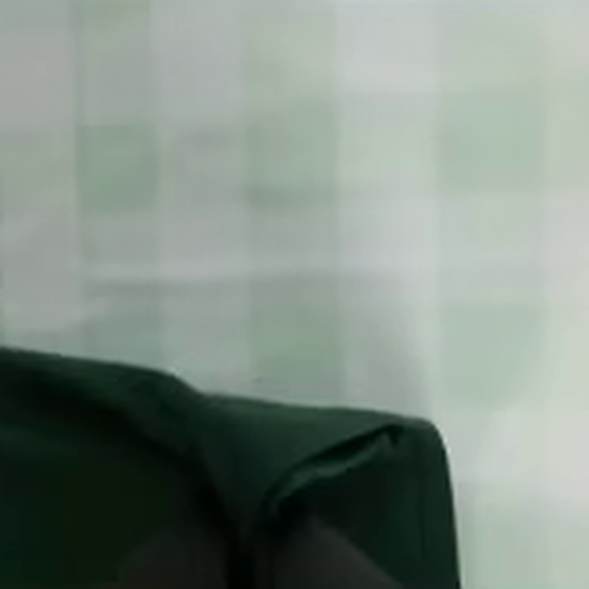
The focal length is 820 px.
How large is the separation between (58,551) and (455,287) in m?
0.209

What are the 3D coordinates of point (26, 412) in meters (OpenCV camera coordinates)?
(-0.123, 0.054, 0.366)

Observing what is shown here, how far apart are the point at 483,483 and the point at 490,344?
60 mm

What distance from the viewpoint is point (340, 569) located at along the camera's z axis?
13.8 cm

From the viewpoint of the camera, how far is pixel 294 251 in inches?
14.37

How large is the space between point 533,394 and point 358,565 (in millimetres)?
224

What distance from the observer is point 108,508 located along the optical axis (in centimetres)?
35.1

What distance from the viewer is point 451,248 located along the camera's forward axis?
1.153 ft

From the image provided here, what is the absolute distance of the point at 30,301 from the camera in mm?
390

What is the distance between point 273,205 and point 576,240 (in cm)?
12.7

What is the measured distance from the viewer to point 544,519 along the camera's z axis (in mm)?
346

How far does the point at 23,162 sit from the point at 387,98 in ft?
0.568

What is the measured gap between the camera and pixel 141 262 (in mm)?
379

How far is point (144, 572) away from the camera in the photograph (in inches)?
5.25

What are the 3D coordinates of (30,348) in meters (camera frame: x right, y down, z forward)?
(-0.128, 0.026, 0.390)

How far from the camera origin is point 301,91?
1.185 ft

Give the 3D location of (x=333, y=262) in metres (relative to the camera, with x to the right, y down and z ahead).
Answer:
(0.017, -0.014, 0.362)

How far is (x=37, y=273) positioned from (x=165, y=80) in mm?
110
